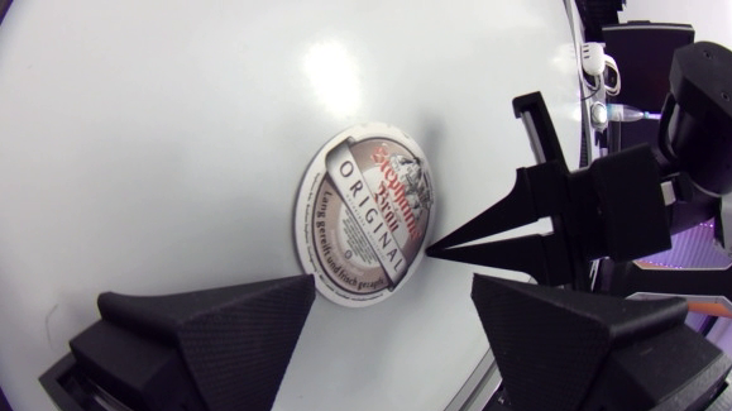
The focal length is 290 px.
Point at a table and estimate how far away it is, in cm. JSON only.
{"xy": [191, 115], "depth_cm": 8.3}
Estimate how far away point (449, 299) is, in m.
0.226
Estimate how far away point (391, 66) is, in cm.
15.0
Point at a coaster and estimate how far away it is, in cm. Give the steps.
Pixel: (360, 209)
Edges: (335, 303), (389, 125)
Span in the image = √((389 − 335)² + (303 − 125)²) = 186 px
Real span ≈ 9.7 cm
Distance = focal length × real span / span in the image = 290 × 9.7 / 186 = 15.1 cm
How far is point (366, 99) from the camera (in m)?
0.141
